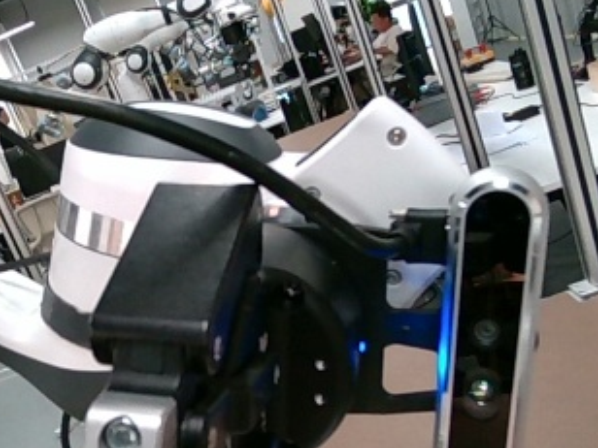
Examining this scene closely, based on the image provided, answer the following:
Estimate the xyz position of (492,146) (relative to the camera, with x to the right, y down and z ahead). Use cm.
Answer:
(56.7, -22.6, 239.6)

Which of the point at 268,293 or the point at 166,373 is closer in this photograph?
the point at 166,373

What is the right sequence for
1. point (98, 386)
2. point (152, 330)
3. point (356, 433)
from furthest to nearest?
point (356, 433)
point (98, 386)
point (152, 330)

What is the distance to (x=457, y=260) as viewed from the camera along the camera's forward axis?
195 mm

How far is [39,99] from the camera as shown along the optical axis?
0.671 ft

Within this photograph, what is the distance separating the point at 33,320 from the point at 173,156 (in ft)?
0.417

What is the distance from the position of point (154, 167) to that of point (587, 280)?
1.215m

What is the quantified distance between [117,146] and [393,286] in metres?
0.092

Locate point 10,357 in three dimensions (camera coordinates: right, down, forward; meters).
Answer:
(-0.125, 0.058, 0.310)

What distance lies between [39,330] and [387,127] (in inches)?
6.24

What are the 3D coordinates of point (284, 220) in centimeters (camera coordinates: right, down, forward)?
(-0.5, -0.1, 22.2)

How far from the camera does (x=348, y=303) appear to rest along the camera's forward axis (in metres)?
0.217

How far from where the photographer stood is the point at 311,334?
21.2 centimetres

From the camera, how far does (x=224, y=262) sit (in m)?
0.162

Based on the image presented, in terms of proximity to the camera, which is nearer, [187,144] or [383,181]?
[187,144]

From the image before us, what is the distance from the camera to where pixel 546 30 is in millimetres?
1174

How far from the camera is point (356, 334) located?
0.219 m

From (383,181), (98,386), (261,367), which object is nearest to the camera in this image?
(261,367)

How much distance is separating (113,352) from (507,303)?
0.100 m

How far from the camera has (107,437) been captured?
136 mm

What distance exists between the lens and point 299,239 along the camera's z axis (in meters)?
0.219

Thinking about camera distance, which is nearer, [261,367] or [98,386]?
[261,367]

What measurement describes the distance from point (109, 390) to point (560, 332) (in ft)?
3.753
